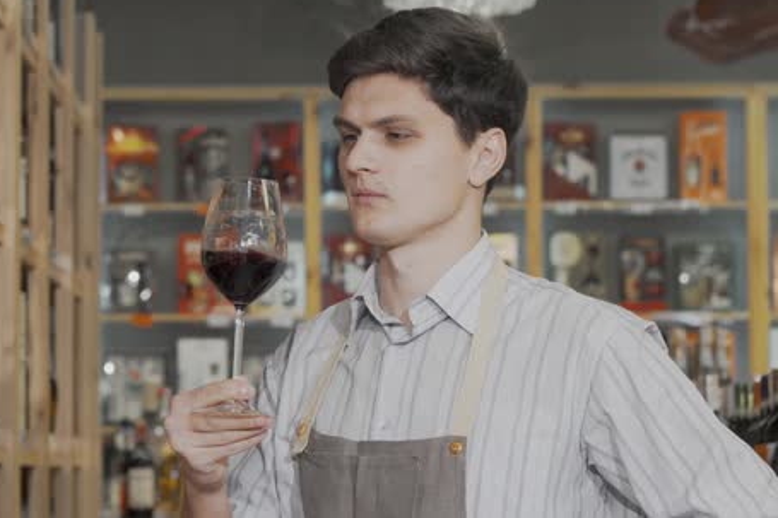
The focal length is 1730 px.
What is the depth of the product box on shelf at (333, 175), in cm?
723.4
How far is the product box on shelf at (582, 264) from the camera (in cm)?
732.0
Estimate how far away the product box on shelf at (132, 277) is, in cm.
730.1
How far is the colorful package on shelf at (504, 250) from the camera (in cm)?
723.4
